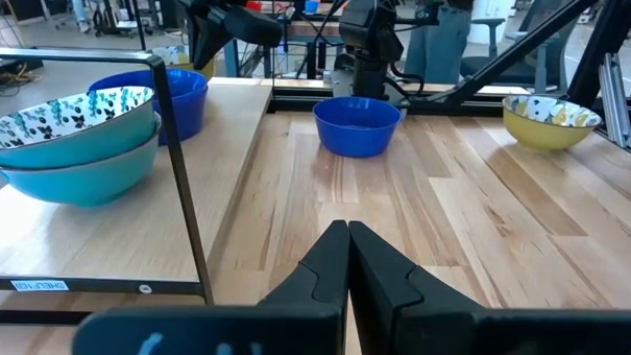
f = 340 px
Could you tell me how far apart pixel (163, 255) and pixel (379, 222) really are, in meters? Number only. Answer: 0.198
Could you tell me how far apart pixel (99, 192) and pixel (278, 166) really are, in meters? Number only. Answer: 0.212
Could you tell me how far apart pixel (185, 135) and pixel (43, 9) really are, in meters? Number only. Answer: 4.957
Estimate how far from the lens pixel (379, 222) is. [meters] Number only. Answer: 0.336
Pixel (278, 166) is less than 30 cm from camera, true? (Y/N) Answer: N
